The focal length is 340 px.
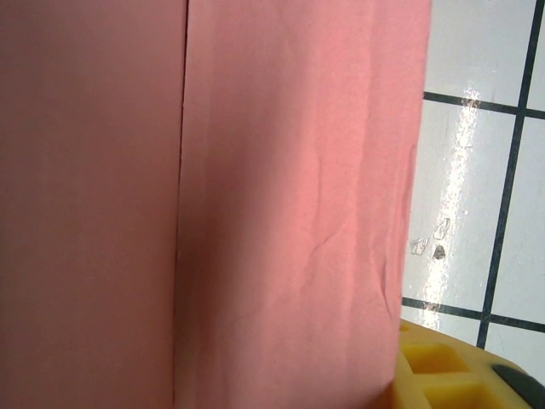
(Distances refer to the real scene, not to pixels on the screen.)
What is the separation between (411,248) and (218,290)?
13.0cm

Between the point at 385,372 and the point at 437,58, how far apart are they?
158mm

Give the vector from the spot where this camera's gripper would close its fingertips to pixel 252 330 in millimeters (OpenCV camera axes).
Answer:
(-4, -14, -38)

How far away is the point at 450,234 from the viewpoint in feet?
0.527

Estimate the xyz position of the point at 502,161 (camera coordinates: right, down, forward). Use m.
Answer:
(0.111, -0.022, 0.160)

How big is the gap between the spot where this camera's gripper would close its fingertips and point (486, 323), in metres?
0.123

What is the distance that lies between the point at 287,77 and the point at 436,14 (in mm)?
154

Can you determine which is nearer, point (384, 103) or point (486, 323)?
point (384, 103)

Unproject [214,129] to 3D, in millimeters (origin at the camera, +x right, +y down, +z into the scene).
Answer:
(-9, -12, 53)

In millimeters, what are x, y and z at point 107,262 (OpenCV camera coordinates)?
(-25, 9, 52)

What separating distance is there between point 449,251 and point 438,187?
31mm

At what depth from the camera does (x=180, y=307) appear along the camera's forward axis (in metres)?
0.056

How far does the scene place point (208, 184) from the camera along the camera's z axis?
54 millimetres

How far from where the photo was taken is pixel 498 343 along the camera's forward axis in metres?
0.158

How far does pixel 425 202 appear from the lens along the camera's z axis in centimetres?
16.1

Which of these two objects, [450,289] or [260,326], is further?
[450,289]

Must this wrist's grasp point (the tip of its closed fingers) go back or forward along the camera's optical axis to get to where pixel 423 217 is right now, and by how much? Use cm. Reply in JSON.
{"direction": "forward", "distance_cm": 6.8}

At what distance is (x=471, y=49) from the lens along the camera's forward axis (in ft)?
0.533

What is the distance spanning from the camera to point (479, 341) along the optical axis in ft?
0.522

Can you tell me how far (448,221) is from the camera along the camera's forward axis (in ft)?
0.527

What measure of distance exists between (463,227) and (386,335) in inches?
4.99

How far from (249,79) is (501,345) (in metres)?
0.177

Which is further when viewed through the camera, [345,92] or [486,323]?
[486,323]

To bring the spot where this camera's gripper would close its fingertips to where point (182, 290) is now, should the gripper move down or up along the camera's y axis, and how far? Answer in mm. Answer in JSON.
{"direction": "up", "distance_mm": 20}

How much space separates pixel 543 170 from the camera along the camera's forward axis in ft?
0.522
